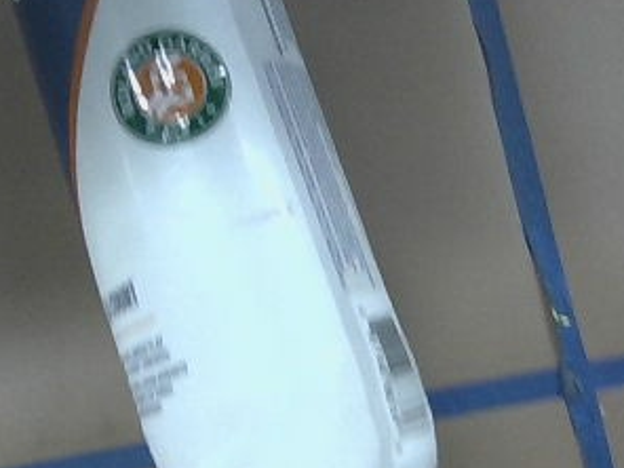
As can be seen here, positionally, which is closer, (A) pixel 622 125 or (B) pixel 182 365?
(B) pixel 182 365

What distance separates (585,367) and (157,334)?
14.5 cm

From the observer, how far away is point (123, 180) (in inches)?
9.64

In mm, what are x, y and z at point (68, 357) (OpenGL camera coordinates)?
(-75, -38, -297)

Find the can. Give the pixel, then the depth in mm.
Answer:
[188, 154], 242 mm

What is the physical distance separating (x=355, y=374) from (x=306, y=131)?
0.206 ft

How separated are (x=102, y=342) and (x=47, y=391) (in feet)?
0.072

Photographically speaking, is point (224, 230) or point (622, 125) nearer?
point (224, 230)

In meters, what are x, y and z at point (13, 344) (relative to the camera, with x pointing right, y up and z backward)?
(-0.092, -0.034, -0.296)

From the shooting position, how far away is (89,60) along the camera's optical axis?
9.76 inches

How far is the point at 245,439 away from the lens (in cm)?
23.7

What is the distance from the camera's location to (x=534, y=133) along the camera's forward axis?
328 mm

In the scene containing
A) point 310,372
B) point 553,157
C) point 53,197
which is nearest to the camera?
point 310,372

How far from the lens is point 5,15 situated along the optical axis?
0.315m

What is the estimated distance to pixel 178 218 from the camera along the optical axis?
0.241 metres

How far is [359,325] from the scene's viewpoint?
0.238m

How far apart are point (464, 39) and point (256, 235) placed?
130 mm

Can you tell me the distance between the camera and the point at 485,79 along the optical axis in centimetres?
33.0
